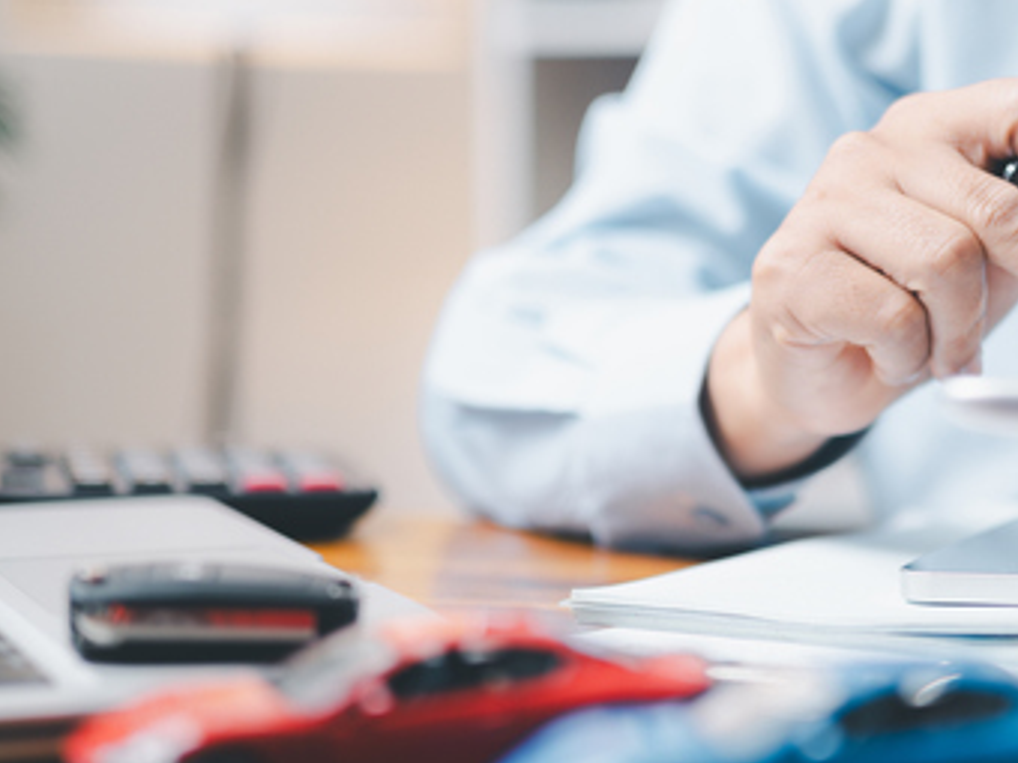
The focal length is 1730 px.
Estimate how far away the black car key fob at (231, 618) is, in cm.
44.2
